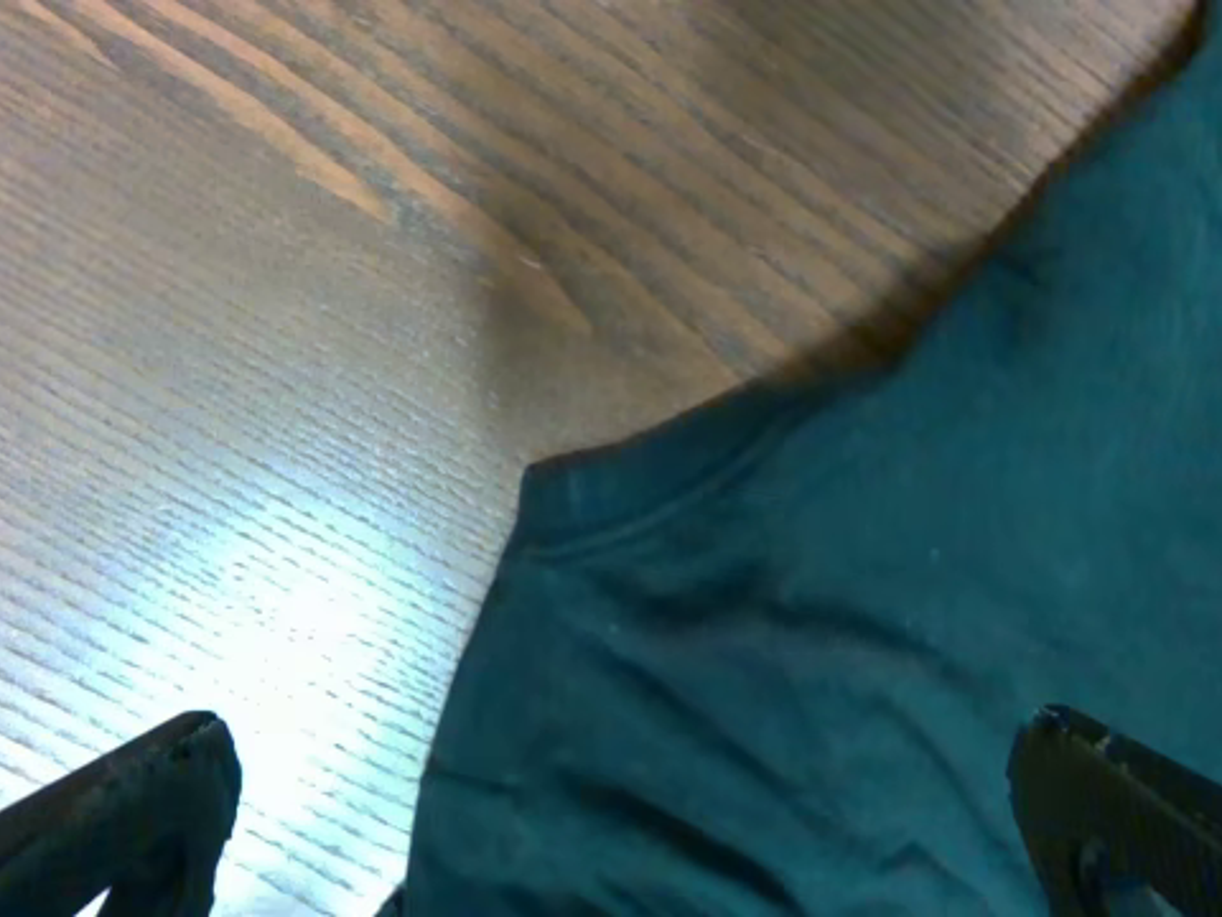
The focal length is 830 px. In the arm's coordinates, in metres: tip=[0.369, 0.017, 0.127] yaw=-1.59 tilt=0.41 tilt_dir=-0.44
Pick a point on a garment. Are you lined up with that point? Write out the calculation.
Garment: pixel (1093, 518)
Spot straight below the gripper: (537, 539)
Gap right in the picture ≈ 0.171 m
Gap up in the picture ≈ 0.003 m
Picture right, in the arm's axes = (cos(yaw), sin(yaw)) = (cos(-1.59), sin(-1.59)) = (-0.019, -1.000)
Picture up, in the arm's axes = (-sin(yaw), cos(yaw)) = (1.000, -0.019)
Move = gap right × picture right + gap up × picture up = 0.171 × (-0.019, -1.000) + 0.003 × (1.000, -0.019) = (0.000, -0.171) m
Target = tip + move = (0.369, 0.017) + (0.000, -0.171) = (0.369, -0.154) m
Length of the move = √(0.000² + (-0.171)²) = 0.171 m
Lined up (within 0.02 m)? 0.171 ≥ 0.02, so no
